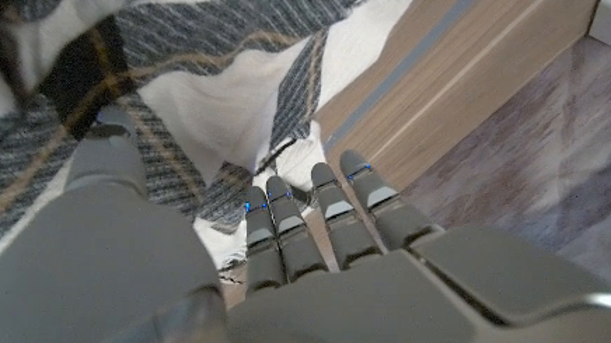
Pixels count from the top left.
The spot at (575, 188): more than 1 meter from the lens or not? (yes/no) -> no
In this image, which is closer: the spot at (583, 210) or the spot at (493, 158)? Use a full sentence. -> Of the spot at (583, 210) and the spot at (493, 158), the lower depth value goes to the spot at (583, 210).
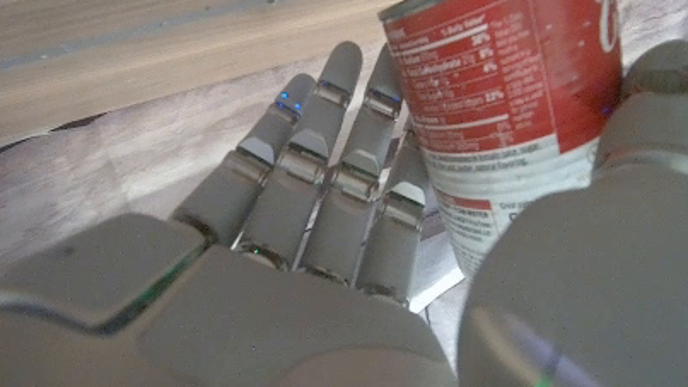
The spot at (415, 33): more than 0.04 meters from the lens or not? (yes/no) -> yes
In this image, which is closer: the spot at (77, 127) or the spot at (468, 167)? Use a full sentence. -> Of the spot at (77, 127) and the spot at (468, 167), the lower depth value goes to the spot at (468, 167).
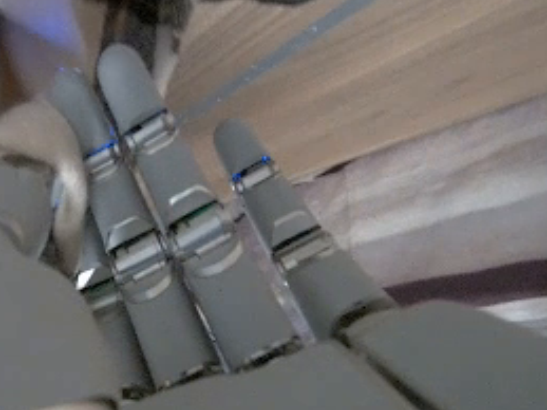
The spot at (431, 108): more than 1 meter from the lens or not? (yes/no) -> no
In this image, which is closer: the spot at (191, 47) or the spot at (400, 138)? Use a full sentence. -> Of the spot at (191, 47) and the spot at (400, 138), the lower depth value goes to the spot at (191, 47).
